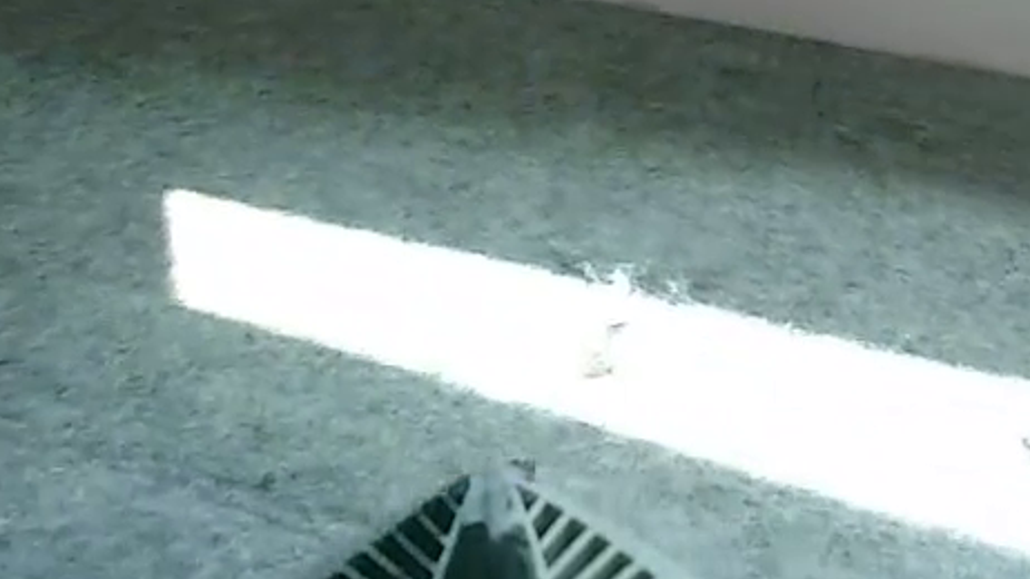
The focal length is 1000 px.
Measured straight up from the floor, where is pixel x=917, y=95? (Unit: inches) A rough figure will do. Measured up from the floor, pixel x=917, y=95 is at 0 inches.
